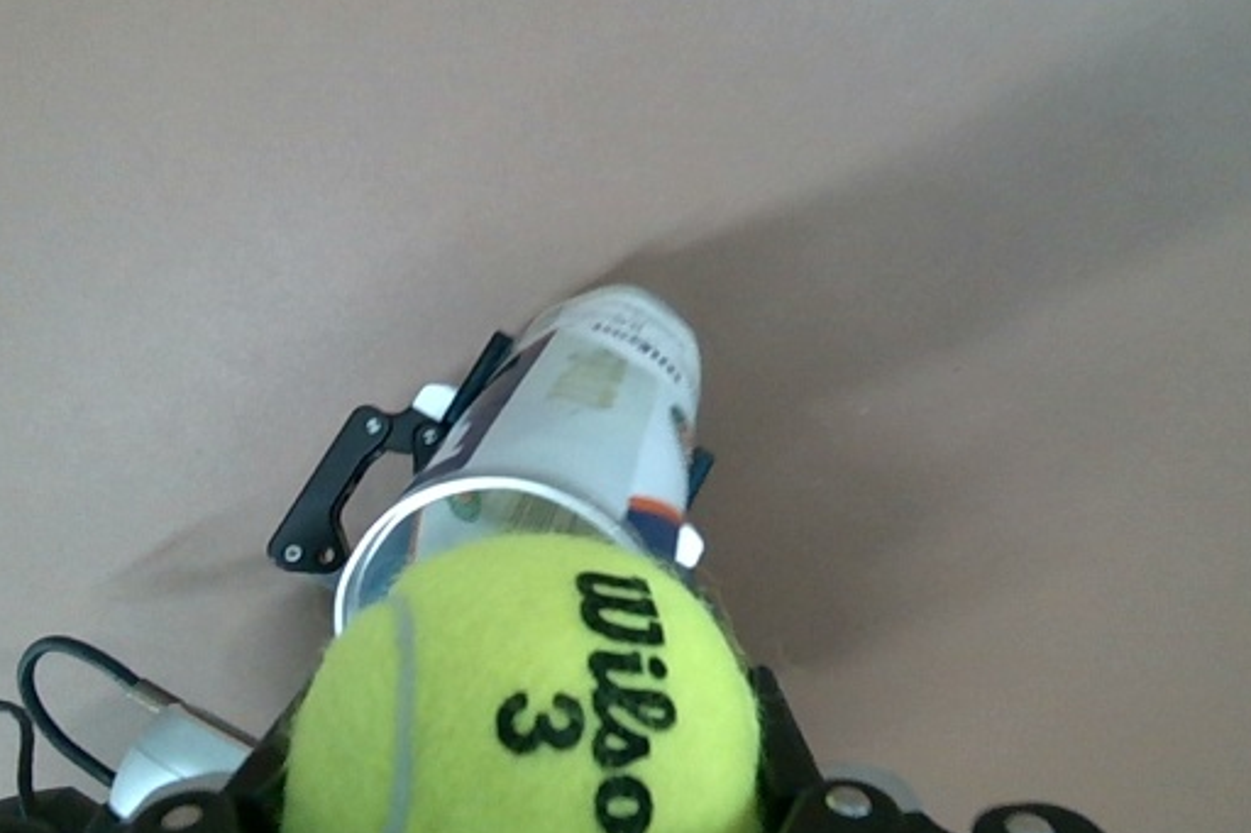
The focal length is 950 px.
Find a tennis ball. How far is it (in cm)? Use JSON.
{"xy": [526, 741], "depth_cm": 10.0}
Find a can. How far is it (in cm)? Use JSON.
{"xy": [575, 440], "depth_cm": 23.0}
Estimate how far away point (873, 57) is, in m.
0.354
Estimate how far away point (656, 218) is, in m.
0.383
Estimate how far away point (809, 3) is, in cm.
35.2
